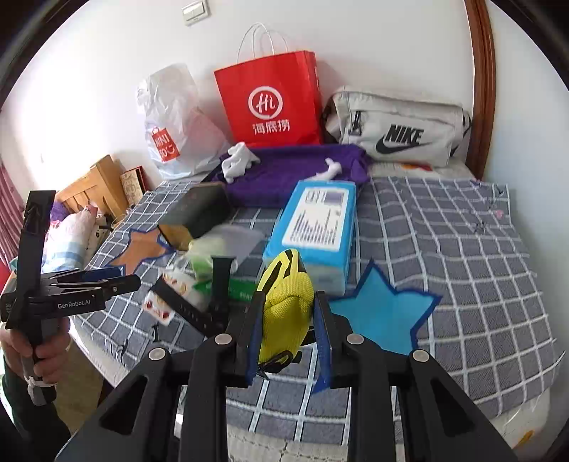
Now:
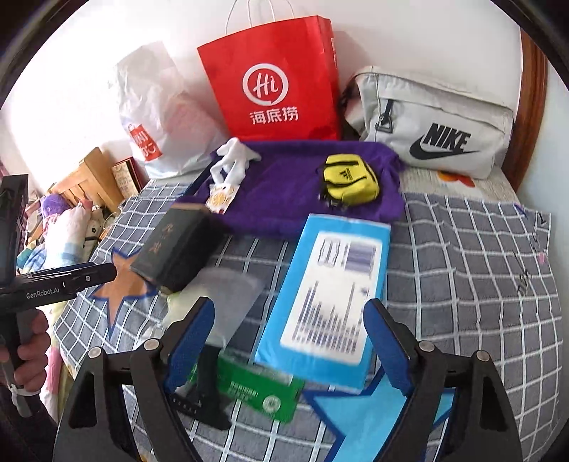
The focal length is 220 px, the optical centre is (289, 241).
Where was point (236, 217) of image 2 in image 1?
[245, 191]
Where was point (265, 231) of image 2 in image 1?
[267, 200]
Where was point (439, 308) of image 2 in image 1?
[402, 240]
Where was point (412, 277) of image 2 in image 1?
[378, 224]
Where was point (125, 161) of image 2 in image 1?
[135, 169]
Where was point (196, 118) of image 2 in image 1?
[209, 127]
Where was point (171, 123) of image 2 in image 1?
[191, 128]
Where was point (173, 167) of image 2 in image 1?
[187, 167]
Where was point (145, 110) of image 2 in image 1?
[170, 116]
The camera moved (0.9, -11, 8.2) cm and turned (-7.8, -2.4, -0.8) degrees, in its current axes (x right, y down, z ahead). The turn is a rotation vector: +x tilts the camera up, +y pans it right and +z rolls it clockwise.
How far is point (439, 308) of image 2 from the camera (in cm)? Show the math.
Same point in image 1: (402, 240)
Lens distortion: too large to triangulate
Depth by eye ~ 18.8 cm
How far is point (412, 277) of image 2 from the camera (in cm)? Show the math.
Same point in image 1: (378, 224)
Lens distortion: too large to triangulate
Depth by eye ~ 22.2 cm
